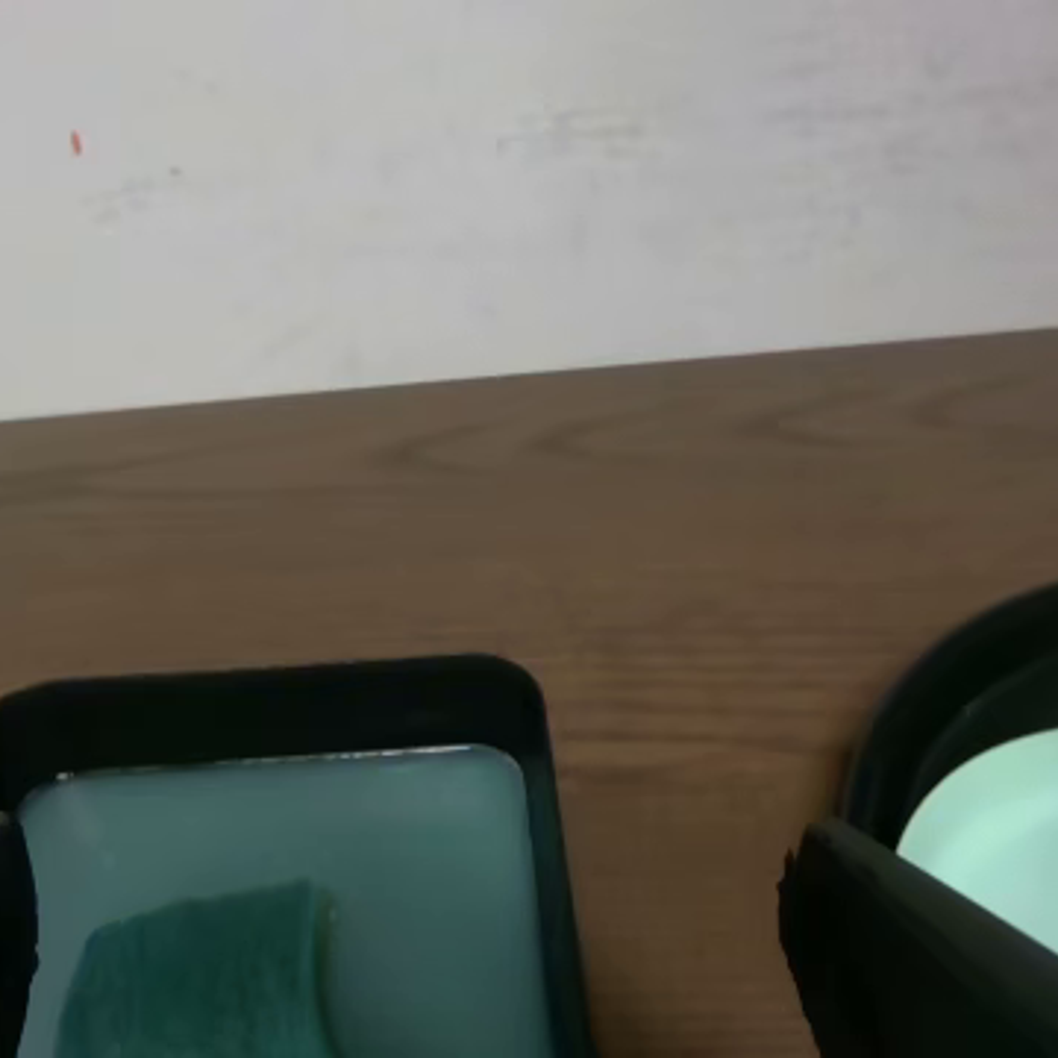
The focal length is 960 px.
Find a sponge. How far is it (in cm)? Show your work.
Location: (201, 971)
Opposite edges: (77, 968), (324, 968)
Size in the image = 324 - 77 = 247 px
True size ~ 6.4 cm
Depth = focal length * true size / size in the image = 960 * 6.4 / 247 = 24.9 cm
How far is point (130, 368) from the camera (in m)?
0.609
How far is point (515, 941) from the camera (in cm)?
26.8
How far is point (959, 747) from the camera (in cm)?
30.9
